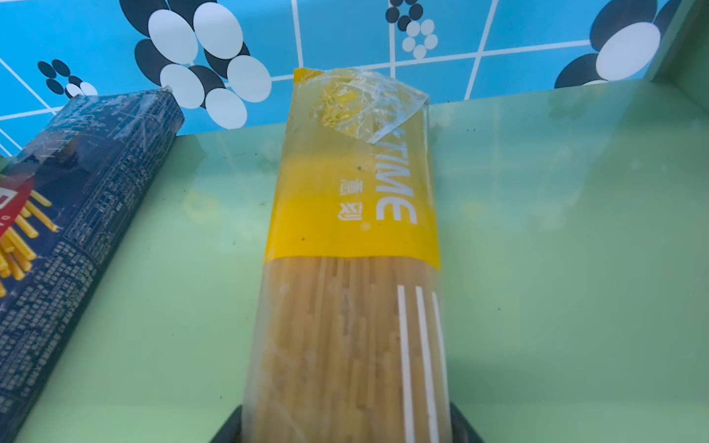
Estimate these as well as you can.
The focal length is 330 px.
how much further is point [24, 158] than point [295, 367] from the cam
I need it in inches.

3.3 inches

Looking at this photo, what's the depth of point [565, 63]? I need it in inches.

14.9 inches

how far apart point [565, 63] and point [25, 378]
I need it in inches.

19.6 inches

For the log: distance between point [450, 0] and point [161, 230]? I need it in inches.

13.3 inches

Give me the depth of point [227, 256]. I need it in inches.

6.6 inches

